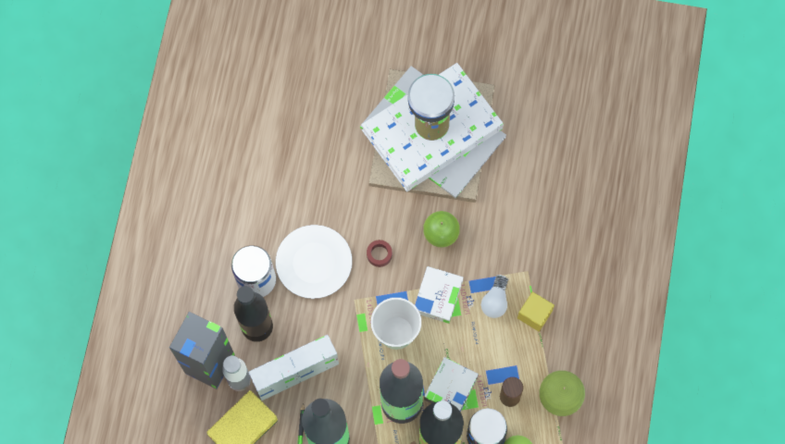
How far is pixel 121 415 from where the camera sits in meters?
3.072

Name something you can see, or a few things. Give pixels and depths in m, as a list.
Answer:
- cup [395, 323]: 3.112 m

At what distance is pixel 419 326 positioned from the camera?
3.029 metres

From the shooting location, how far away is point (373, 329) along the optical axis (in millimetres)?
3029

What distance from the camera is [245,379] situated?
3.030m

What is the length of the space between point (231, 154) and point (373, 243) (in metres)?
0.333

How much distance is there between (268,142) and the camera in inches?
127.17

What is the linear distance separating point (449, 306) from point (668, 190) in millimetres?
486

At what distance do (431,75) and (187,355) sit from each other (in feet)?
2.208

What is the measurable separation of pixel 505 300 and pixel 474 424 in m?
0.263

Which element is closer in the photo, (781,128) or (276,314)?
(276,314)

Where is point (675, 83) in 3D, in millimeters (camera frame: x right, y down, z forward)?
(553, -270, 3257)

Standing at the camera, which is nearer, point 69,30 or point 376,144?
point 376,144

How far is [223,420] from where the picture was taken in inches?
119.50

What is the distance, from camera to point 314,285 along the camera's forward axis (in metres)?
3.136

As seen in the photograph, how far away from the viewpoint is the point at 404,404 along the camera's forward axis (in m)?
2.893

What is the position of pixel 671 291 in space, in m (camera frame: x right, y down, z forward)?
(0.641, 0.160, 3.825)
